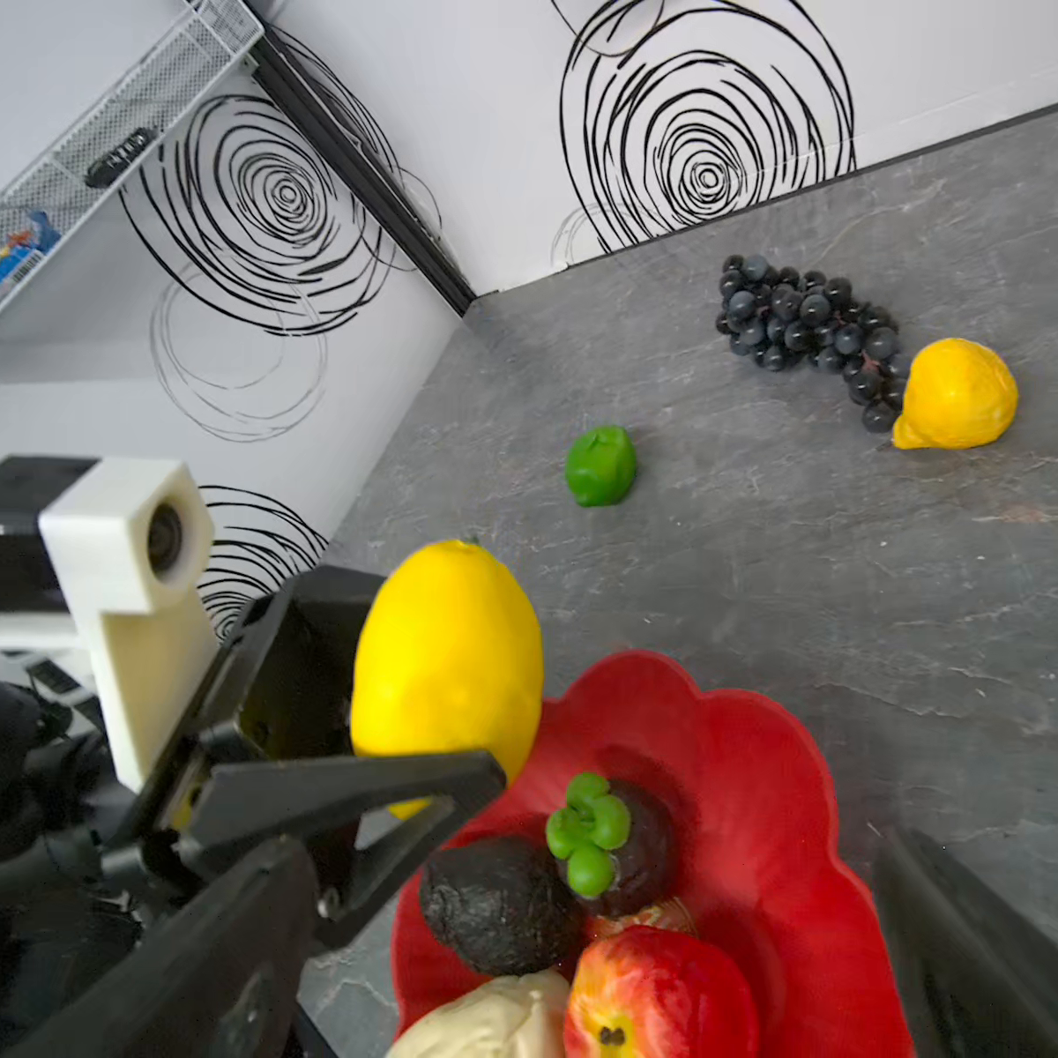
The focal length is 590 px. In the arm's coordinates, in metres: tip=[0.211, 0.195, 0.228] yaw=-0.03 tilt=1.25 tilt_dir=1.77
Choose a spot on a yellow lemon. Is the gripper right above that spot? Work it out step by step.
Yellow lemon: pixel (960, 391)
Where the gripper would land: (877, 976)
Error right in the image: about 0.113 m
Error up in the image: about 0.221 m
Image right, in the arm's axes = (cos(yaw), sin(yaw)) = (cos(-0.03), sin(-0.03)) = (1.000, -0.030)
Image up, in the arm's axes = (-sin(yaw), cos(yaw)) = (0.030, 1.000)
Move = error right * image right + error up * image up = 0.113 * (1.000, -0.030) + 0.221 * (0.030, 1.000) = (0.120, 0.218) m
Target = tip + move = (0.211, 0.195) + (0.120, 0.218) = (0.331, 0.413) m
Length of the move = sqrt(0.120^2 + 0.218^2) = 0.249 m
Lined up (within 0.02 m)? 0.249 >= 0.02, so no
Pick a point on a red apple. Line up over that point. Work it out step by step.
Red apple: pixel (660, 997)
Where the gripper would land: (877, 976)
Error right in the image: about -0.069 m
Error up in the image: about -0.005 m
Image right, in the arm's axes = (cos(yaw), sin(yaw)) = (cos(-0.03), sin(-0.03)) = (1.000, -0.030)
Image up, in the arm's axes = (-sin(yaw), cos(yaw)) = (0.030, 1.000)
Move = error right * image right + error up * image up = -0.069 * (1.000, -0.030) + (-0.005) * (0.030, 1.000) = (-0.069, -0.003) m
Target = tip + move = (0.211, 0.195) + (-0.069, -0.003) = (0.142, 0.192) m
Length of the move = sqrt((-0.069)^2 + (-0.003)^2) = 0.069 m
Lined up before moving (within 0.02 m)? 0.069 >= 0.02, so no
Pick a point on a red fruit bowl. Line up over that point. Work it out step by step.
Red fruit bowl: pixel (719, 751)
Where the gripper would land: (877, 976)
Error right in the image: about -0.050 m
Error up in the image: about 0.090 m
Image right, in the arm's axes = (cos(yaw), sin(yaw)) = (cos(-0.03), sin(-0.03)) = (1.000, -0.030)
Image up, in the arm's axes = (-sin(yaw), cos(yaw)) = (0.030, 1.000)
Move = error right * image right + error up * image up = -0.050 * (1.000, -0.030) + 0.090 * (0.030, 1.000) = (-0.047, 0.091) m
Target = tip + move = (0.211, 0.195) + (-0.047, 0.091) = (0.164, 0.286) m
Length of the move = sqrt((-0.047)^2 + 0.091^2) = 0.102 m
Lined up before moving (within 0.02 m)? 0.102 >= 0.02, so no
